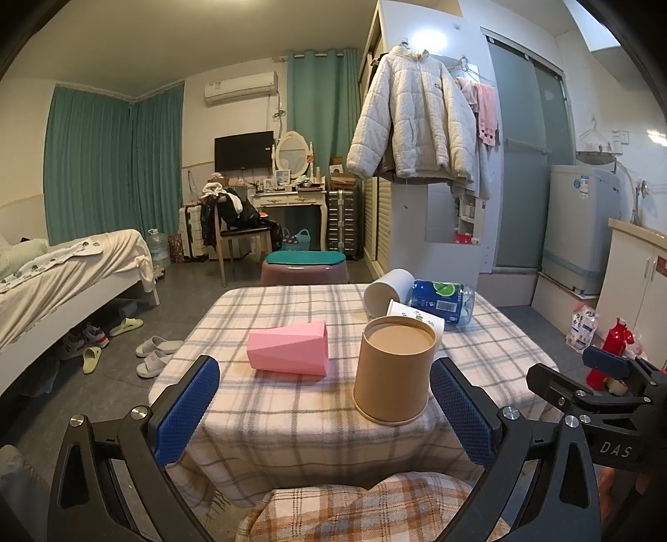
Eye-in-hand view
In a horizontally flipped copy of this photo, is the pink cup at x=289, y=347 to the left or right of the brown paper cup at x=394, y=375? right
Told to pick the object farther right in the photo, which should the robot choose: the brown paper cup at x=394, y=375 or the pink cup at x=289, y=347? the brown paper cup
